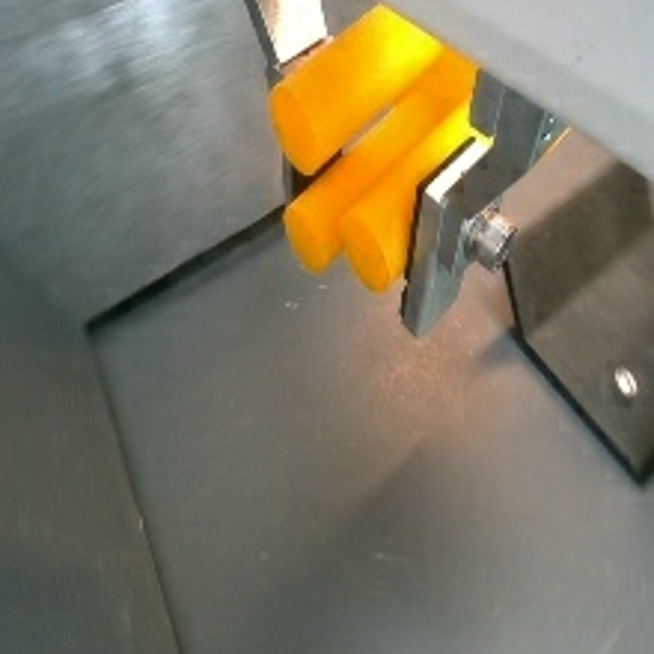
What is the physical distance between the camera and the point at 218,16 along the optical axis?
29.3 centimetres

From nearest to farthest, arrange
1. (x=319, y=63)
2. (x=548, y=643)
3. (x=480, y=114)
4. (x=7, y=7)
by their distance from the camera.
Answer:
(x=480, y=114)
(x=319, y=63)
(x=548, y=643)
(x=7, y=7)

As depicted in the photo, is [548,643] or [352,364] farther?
[352,364]

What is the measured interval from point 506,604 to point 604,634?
4.0 centimetres

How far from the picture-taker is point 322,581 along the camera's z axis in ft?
0.67

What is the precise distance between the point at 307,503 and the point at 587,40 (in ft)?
0.63

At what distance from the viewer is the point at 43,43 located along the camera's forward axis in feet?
0.85

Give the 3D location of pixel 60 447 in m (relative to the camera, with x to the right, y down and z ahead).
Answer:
(-0.119, 0.040, 0.208)

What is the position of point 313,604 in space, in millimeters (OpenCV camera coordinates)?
(-6, 91, 200)

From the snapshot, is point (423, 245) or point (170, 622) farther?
point (170, 622)

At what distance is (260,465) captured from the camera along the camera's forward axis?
0.764 ft

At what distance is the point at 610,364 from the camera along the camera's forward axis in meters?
0.24

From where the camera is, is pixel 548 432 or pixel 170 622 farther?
pixel 548 432

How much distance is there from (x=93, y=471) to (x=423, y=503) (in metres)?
0.15

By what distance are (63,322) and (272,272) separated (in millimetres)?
119

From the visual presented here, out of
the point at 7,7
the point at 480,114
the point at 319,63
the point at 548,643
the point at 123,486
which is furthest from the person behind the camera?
the point at 7,7

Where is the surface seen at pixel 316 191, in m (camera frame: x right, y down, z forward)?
(-0.003, -0.028, 0.129)

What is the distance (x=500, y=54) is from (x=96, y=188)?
0.26 meters

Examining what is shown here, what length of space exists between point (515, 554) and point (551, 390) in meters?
0.07

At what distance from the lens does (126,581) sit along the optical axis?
0.622 ft

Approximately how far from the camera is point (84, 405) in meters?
0.23

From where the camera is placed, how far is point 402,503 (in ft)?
0.72

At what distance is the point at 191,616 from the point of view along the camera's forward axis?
0.657 ft
